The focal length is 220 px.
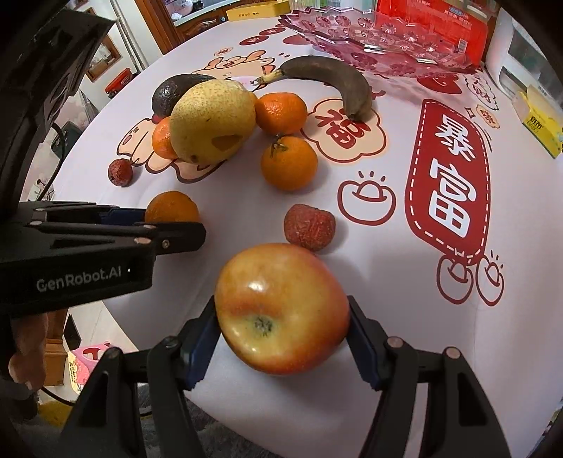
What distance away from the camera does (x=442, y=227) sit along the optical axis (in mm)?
133

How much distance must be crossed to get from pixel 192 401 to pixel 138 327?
0.075 meters

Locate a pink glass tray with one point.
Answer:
[373,42]

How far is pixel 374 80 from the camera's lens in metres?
0.195

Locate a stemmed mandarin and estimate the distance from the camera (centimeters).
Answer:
[289,163], 12.9 centimeters

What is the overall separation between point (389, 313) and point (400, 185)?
9.8 centimetres

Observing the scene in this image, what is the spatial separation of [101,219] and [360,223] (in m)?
0.179

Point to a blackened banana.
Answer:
[347, 80]

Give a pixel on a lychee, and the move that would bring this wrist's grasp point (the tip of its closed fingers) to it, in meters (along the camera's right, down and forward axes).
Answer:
(309, 227), offset (0.014, -0.045, -0.009)

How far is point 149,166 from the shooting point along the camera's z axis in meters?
0.191

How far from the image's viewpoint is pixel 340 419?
104mm

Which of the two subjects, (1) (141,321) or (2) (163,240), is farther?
(1) (141,321)

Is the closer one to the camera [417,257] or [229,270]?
[229,270]

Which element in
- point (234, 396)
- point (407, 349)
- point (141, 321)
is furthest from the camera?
point (141, 321)

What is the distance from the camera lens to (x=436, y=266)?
0.125 metres

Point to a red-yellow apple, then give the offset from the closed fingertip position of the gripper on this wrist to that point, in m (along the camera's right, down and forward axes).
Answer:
(282,308), offset (-0.001, -0.012, -0.051)

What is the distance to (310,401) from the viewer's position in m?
0.111

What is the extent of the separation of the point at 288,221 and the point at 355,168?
3.04 inches

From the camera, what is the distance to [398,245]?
134 mm

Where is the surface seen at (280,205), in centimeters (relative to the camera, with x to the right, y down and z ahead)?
(-0.1, -2.7, 15.4)

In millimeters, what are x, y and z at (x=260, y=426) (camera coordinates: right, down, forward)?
(-15, 128, 108)

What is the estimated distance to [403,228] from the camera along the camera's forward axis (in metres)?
0.137
